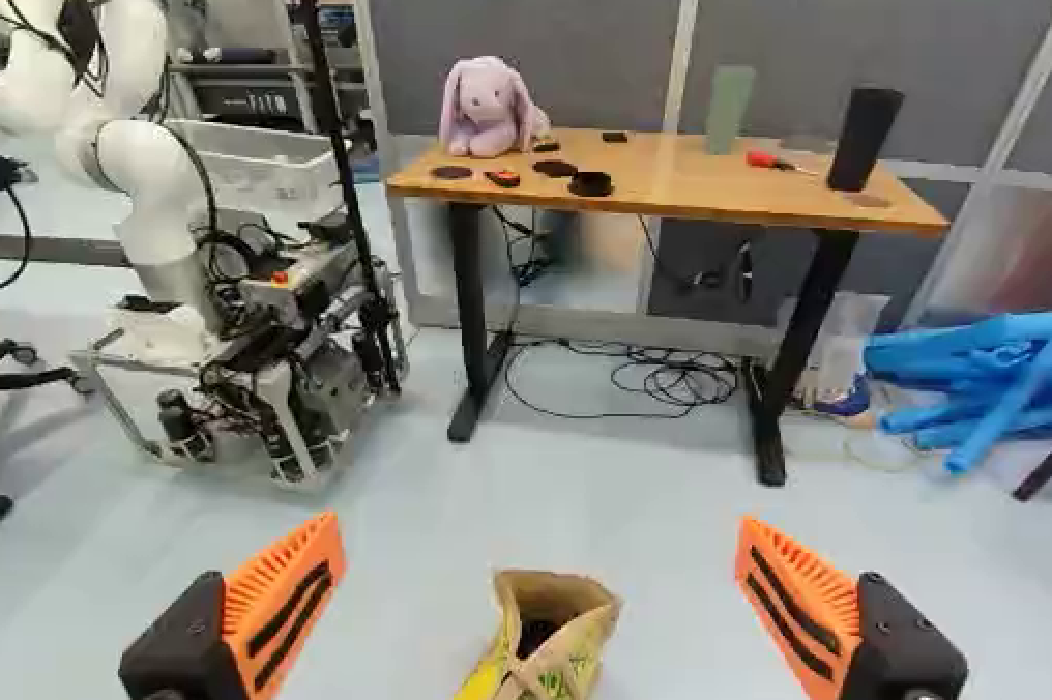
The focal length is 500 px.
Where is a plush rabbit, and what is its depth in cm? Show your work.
Position in the image: (489, 114)
Edges: (444, 106), (537, 106)
Size in the image = 537 - 444 = 93 px
Actual size ~ 19.6 cm
Distance = focal length * actual size / size in the image = 500 * 19.6 / 93 = 105.4 cm
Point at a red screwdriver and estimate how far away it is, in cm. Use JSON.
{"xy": [761, 160], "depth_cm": 103.6}
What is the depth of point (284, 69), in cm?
290.1
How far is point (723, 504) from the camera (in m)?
1.189
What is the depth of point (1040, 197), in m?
1.190
